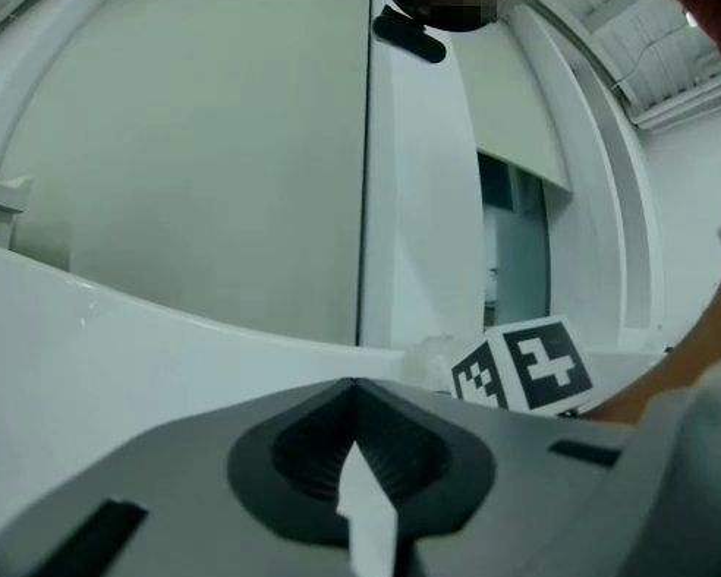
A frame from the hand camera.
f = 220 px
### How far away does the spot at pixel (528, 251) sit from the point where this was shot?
38.0 inches

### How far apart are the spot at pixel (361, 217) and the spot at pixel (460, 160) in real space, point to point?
9.7 inches

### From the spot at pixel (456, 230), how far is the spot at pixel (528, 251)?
36.0 inches

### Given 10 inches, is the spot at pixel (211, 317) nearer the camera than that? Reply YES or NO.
NO

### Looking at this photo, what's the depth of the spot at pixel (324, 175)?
18.4 inches

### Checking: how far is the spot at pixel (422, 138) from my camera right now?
13.8 inches

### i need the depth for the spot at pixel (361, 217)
19.3 inches

